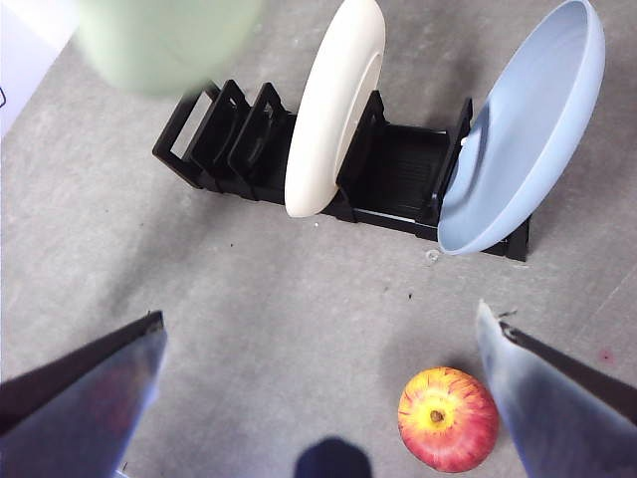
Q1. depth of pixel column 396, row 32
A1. The z-distance from the camera to pixel column 396, row 32 is 56.3 centimeters.

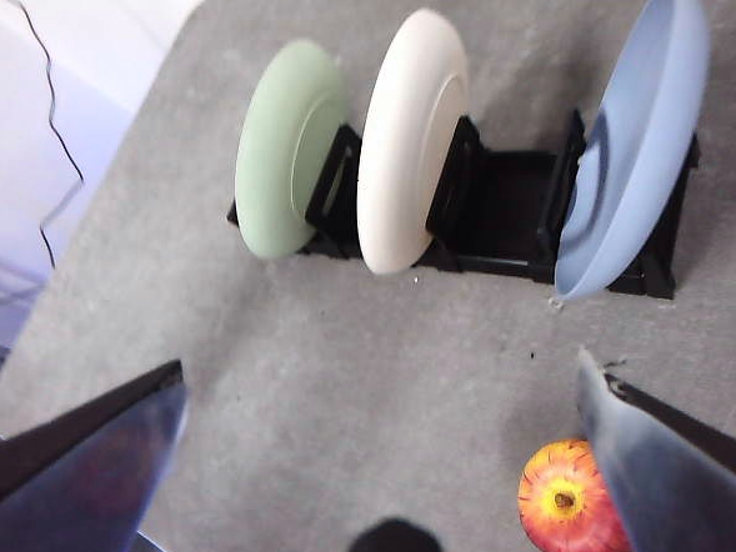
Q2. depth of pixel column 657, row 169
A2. The z-distance from the camera to pixel column 657, row 169 is 25.7 centimeters.

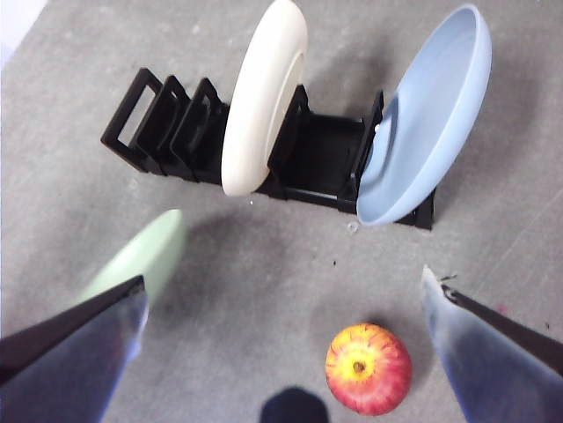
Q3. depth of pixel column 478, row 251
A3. The z-distance from the camera to pixel column 478, row 251 is 38.2 centimeters.

